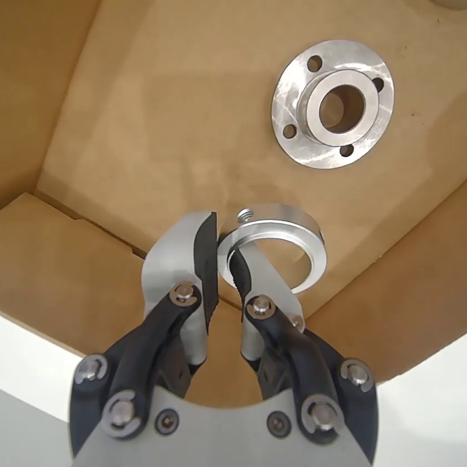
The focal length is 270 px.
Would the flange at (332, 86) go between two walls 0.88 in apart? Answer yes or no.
No
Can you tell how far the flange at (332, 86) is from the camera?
Approximately 10.5 cm
